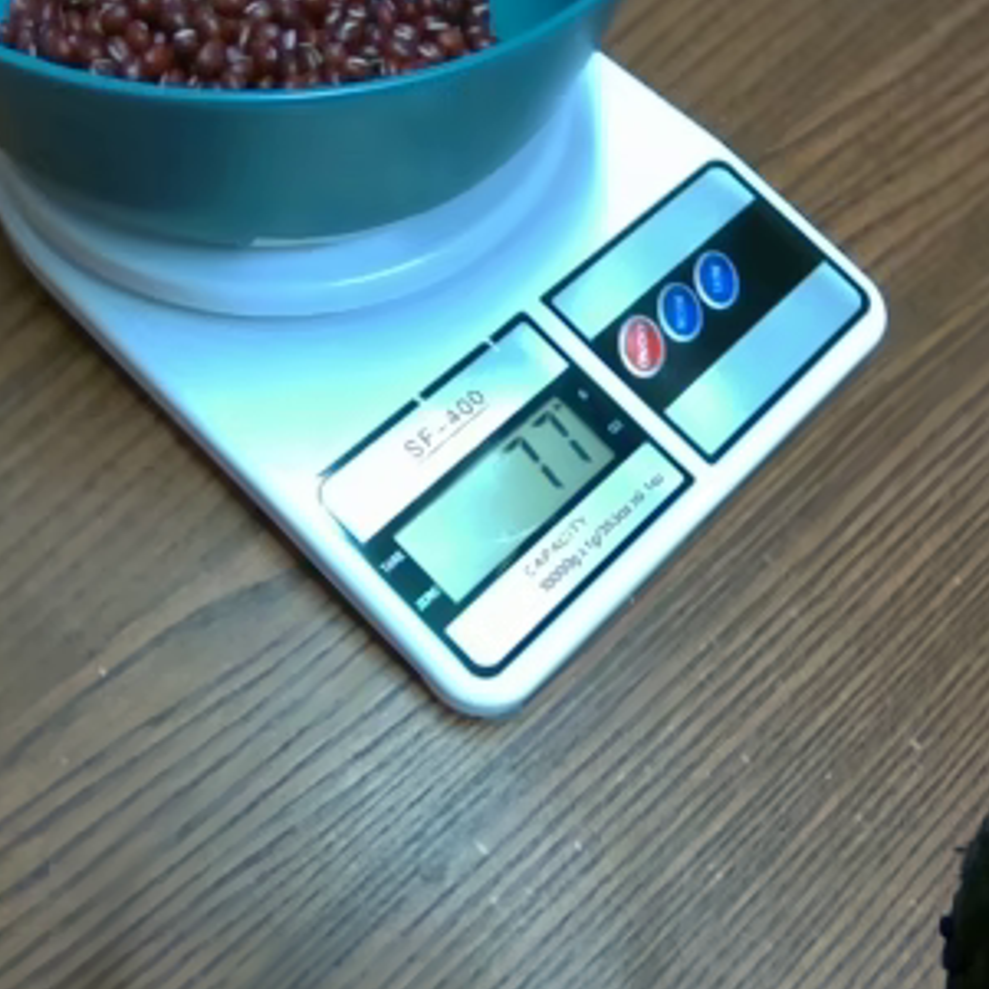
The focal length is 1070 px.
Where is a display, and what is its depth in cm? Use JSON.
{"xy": [547, 458], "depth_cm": 23.5}
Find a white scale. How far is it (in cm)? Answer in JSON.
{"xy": [487, 382], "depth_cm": 23.9}
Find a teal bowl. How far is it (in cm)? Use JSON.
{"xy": [218, 165], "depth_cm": 18.2}
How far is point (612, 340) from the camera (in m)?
0.249
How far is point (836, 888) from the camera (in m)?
0.218
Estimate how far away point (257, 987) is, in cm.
20.1
